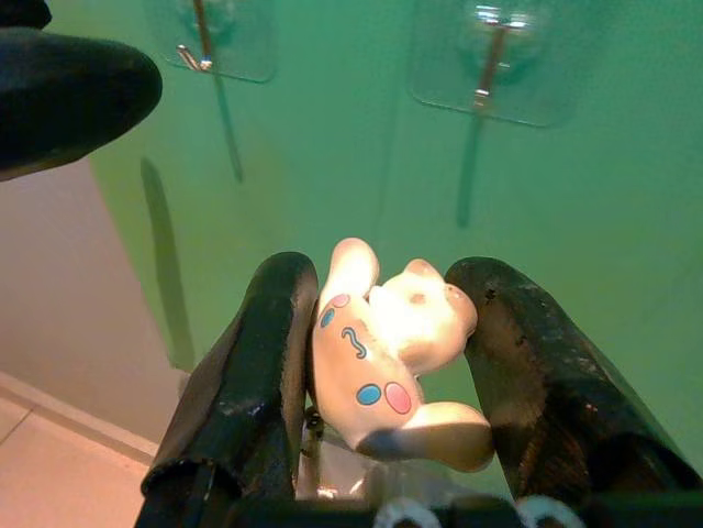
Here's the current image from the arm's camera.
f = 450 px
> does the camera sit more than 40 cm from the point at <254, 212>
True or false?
False
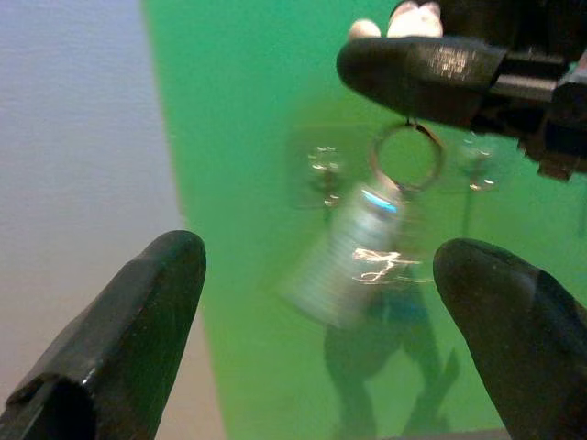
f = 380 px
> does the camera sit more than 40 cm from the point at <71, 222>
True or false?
False
